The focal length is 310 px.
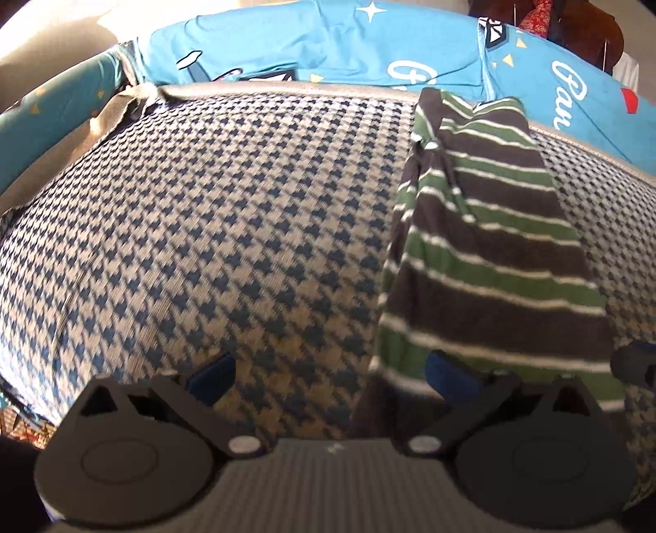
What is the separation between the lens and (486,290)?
190mm

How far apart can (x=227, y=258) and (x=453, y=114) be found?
1.103 ft

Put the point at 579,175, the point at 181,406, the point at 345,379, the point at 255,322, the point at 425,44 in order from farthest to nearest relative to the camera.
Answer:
the point at 425,44 → the point at 579,175 → the point at 255,322 → the point at 345,379 → the point at 181,406

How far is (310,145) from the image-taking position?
323 mm

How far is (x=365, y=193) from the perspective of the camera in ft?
0.887

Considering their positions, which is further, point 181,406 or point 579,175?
point 579,175

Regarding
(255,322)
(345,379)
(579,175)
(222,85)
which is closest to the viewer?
(345,379)

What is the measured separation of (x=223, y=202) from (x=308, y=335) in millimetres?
159

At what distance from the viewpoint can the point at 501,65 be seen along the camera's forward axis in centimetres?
35.2

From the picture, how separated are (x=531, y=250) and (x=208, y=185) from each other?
1.016 feet

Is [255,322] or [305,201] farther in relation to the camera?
[305,201]

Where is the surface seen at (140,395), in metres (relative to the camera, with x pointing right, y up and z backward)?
(-0.065, -0.038, -0.082)

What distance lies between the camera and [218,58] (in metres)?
0.421

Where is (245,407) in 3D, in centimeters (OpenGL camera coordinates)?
(-4.8, -6.9, -15.3)

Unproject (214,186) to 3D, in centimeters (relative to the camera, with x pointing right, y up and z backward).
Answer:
(-12.0, 9.5, -28.0)

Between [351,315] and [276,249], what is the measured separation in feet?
0.256

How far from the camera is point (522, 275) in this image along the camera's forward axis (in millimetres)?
199

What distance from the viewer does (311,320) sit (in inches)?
7.37

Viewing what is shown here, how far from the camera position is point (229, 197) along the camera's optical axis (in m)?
0.268

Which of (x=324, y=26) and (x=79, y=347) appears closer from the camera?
(x=79, y=347)

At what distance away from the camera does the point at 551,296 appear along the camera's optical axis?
0.186 m

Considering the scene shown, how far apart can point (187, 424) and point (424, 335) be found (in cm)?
13.8

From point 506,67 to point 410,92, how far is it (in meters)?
0.183
